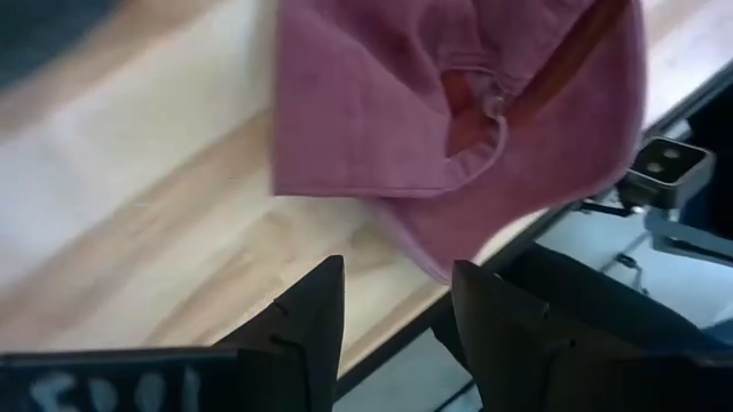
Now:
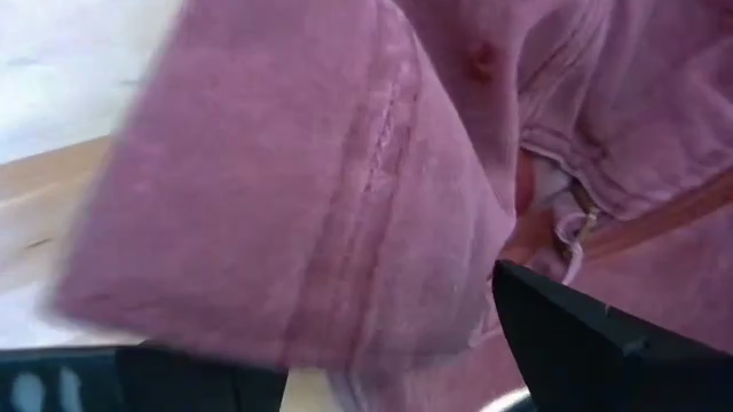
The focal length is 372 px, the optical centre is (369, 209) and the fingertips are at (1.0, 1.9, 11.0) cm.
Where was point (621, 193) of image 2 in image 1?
[511, 80]
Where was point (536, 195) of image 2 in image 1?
[473, 93]
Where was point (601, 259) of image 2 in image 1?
[526, 120]
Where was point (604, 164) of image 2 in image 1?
[504, 63]
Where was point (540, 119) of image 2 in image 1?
[455, 51]
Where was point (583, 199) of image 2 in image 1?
[500, 86]
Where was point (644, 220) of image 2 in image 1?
[533, 90]
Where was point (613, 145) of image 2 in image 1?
[504, 52]
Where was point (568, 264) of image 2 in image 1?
[499, 130]
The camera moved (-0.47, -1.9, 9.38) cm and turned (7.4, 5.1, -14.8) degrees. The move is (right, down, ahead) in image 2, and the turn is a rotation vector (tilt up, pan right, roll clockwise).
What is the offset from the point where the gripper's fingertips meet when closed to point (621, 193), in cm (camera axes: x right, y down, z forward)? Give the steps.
Same point in image 1: (511, 80)
Lens distortion: small
Corrected for the turn = (511, 80) rotated by (-7.4, -5.1, 14.8) degrees = (491, 168)
Parallax in x = 491 - 621 = -130 px
Pixels from centre = 491 - 369 = 122 px
Depth = (focal length * move right - pixels from centre * move ahead) / parallax = (372 * (-0.47) - 122 * 9.38) / (-130) = (-174.84 - 1144.36) / (-130) = -1319.2 / (-130) = 10.1 cm
Right of the camera = (x - centre x) * depth / focal length = (621 - 369) * 10.1 / 372 = 6.8 cm
Down from the camera = (y - centre y) * depth / focal length = (193 - 209) * 10.1 / 372 = -0.4 cm
Offset = (right, down, depth) - fingertips = (6.8, -0.4, 10.1) - (1.0, 1.9, 11.0) = (5.8, -2.3, -0.9) cm
Between the fingers? no
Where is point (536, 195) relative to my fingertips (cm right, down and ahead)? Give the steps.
Same point in image 1: (473, 93)
Lens distortion: small
Corrected for the turn = (473, 93) rotated by (-7.4, -5.1, 14.8) degrees = (455, 170)
Parallax in x = 455 - 536 = -81 px
Pixels from centre = 455 - 369 = 86 px
Depth = (focal length * move right - pixels from centre * move ahead) / parallax = (372 * (-0.47) - 86 * 9.38) / (-81) = (-174.84 - 806.68) / (-81) = -981.52 / (-81) = 12.1 cm
Right of the camera = (x - centre x) * depth / focal length = (536 - 369) * 12.1 / 372 = 5.4 cm
Down from the camera = (y - centre y) * depth / focal length = (195 - 209) * 12.1 / 372 = -0.5 cm
Offset = (right, down, depth) - fingertips = (5.4, -0.5, 12.1) - (1.0, 1.9, 11.0) = (4.4, -2.4, 1.1) cm
Between the fingers? no
